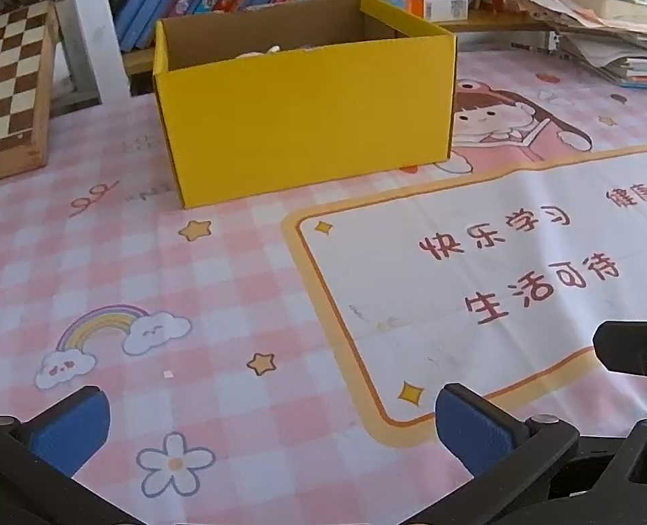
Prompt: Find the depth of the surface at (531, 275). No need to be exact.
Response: About 32 cm.

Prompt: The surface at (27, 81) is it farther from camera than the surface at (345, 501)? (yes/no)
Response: Yes.

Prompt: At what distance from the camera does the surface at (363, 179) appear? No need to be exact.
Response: About 42 cm from the camera.

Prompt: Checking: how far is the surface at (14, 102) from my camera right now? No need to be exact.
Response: Estimated at 46 cm.

